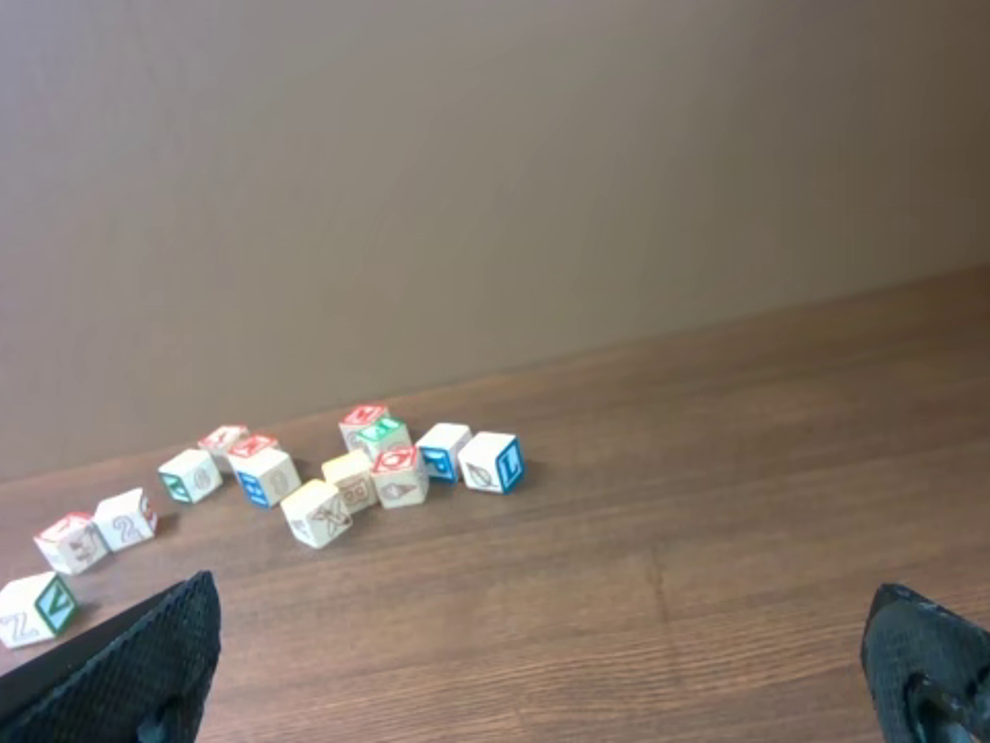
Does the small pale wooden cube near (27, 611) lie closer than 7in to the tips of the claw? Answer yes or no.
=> no
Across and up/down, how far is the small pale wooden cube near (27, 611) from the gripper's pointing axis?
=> left: 12.2in, then down: 8.9in
